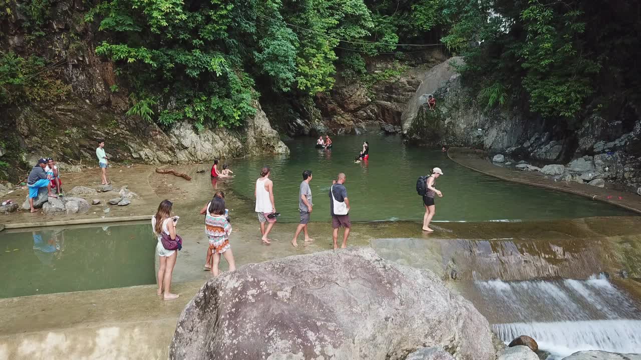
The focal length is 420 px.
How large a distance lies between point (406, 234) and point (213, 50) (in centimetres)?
1530

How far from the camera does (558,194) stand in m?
13.8

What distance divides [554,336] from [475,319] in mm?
3333

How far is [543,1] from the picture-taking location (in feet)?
55.7

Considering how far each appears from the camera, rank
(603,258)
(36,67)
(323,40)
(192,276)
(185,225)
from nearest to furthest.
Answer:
1. (192,276)
2. (603,258)
3. (185,225)
4. (36,67)
5. (323,40)

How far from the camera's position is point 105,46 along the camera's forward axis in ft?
57.1

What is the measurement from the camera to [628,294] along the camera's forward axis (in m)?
7.88

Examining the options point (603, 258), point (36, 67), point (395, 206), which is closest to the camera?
point (603, 258)

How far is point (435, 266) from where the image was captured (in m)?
8.27

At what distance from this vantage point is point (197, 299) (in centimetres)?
442

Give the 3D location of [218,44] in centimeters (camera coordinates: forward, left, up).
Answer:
(2111, 515, 685)

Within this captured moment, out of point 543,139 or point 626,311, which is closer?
point 626,311

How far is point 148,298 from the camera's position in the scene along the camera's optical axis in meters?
6.12

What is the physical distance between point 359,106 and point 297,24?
11359 mm

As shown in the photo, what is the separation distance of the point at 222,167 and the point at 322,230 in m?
10.7

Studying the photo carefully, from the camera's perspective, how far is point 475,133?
24.3 m

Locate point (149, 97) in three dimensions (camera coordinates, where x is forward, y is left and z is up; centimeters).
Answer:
(1905, 778, 378)

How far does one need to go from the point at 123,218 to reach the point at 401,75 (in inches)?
1222

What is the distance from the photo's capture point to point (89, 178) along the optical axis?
49.1 ft

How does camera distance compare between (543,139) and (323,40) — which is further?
(323,40)

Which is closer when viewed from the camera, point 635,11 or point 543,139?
point 635,11

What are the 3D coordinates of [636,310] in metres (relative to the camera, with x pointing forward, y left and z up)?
(7.53, -5.69, -2.35)

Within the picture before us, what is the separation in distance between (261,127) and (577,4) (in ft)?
50.7
